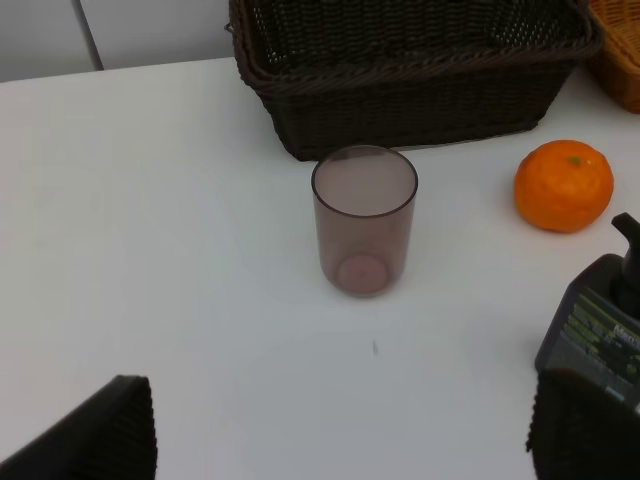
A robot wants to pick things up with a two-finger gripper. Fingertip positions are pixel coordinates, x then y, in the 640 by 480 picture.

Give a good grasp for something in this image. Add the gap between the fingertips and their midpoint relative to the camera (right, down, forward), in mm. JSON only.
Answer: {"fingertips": [[297, 207], [429, 210]], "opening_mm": 90, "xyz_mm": [29, -19, 414]}

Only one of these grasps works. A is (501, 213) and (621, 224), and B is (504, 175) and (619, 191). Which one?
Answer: B

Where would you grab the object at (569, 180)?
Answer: [[504, 172], [620, 207]]

